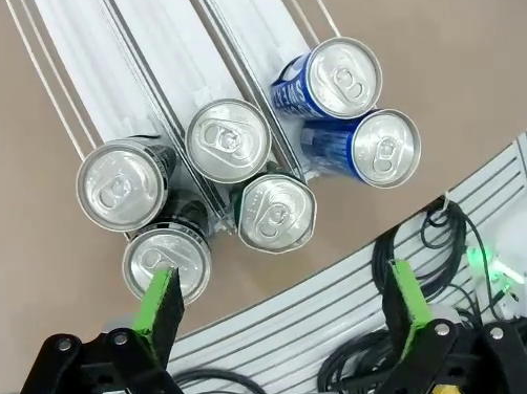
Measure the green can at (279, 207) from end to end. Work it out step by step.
Physical size ≈ 5.1 cm
Edge pixels: (240, 237), (308, 187)
Apparent size = √((308 − 240)² + (237 − 187)²) = 84 px
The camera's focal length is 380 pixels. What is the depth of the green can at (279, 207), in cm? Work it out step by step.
Depth = focal length × physical size ÷ apparent size = 380 × 5.1 ÷ 84 = 23.1 cm
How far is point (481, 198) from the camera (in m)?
0.529
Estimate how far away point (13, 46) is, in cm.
34.9
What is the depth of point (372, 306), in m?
0.544
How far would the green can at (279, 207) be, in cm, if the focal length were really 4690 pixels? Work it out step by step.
Depth = focal length × physical size ÷ apparent size = 4690 × 5.1 ÷ 84 = 284.8 cm
